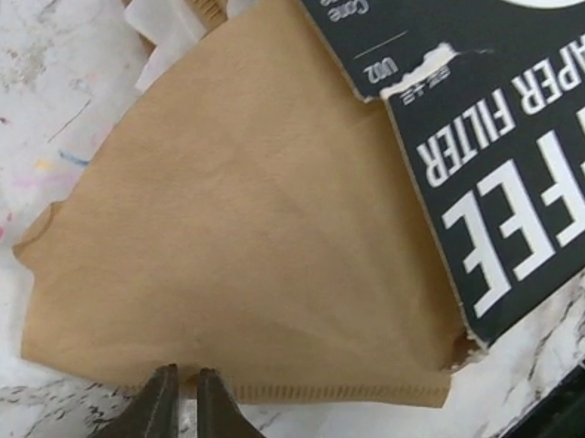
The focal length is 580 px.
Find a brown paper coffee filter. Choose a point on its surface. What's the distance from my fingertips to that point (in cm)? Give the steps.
Where the fingertips would meet: pixel (188, 381), depth: about 14.9 cm
Brown paper coffee filter: pixel (242, 234), depth: about 14.0 cm
Ahead = object depth - fingertip depth = 14.0 - 14.9 = -0.9 cm
Right of the fingertips: about 1.3 cm
Down from the fingertips: about -3.6 cm
Straight-line distance = sqrt(ahead^2 + right^2 + down^2) = sqrt((-0.9)^2 + 1.3^2 + (-3.6)^2) = 3.9 cm
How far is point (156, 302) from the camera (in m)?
0.147
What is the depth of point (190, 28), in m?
0.153
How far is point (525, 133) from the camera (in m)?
0.143
